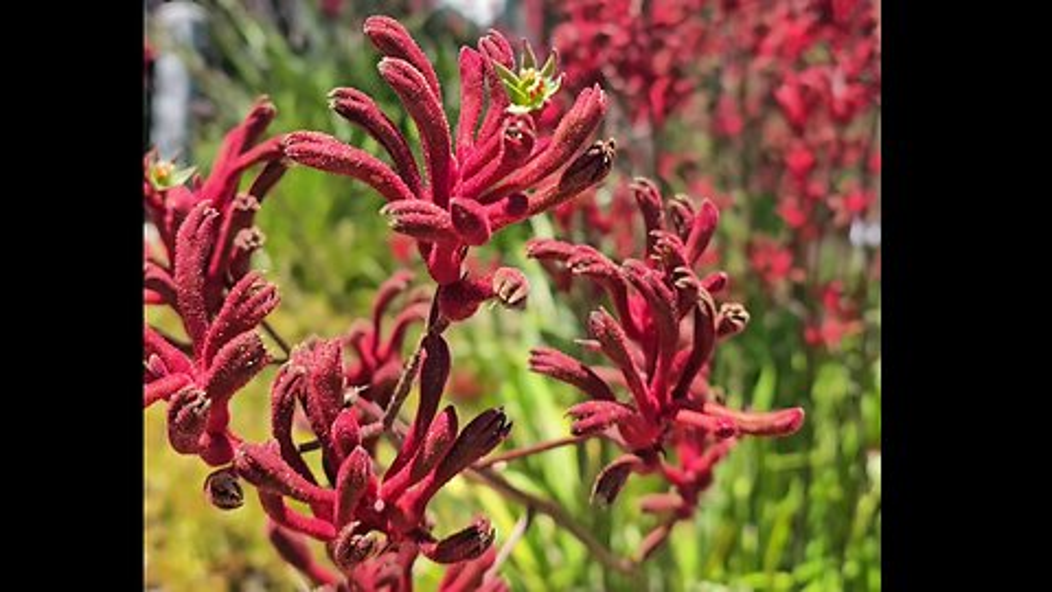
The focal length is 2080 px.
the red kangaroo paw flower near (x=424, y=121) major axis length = 3.3cm
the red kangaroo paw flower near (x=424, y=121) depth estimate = 46.0cm
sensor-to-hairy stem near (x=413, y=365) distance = 46.8cm
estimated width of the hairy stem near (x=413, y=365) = 0.3cm
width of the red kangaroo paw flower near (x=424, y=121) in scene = 0.6cm
